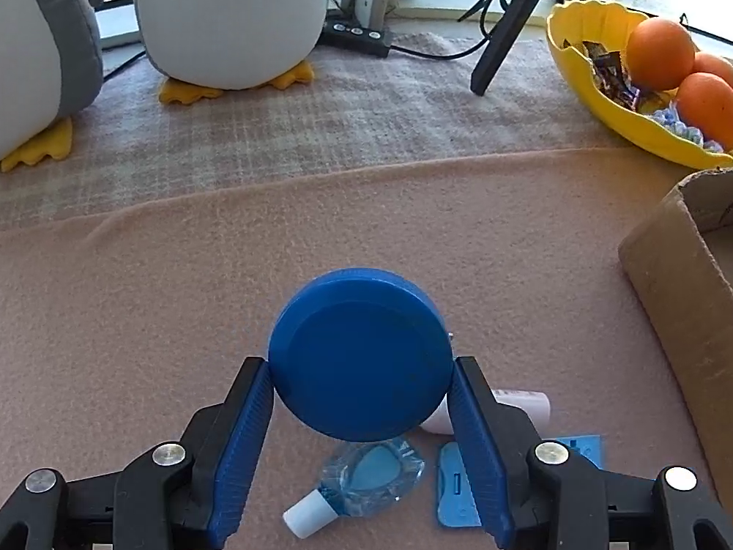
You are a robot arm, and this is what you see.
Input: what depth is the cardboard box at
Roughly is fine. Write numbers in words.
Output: twenty-five centimetres
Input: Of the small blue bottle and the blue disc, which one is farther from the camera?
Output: the small blue bottle
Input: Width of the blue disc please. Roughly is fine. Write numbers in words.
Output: five centimetres
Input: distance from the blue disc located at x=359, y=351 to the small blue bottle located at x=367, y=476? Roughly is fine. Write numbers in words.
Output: seven centimetres
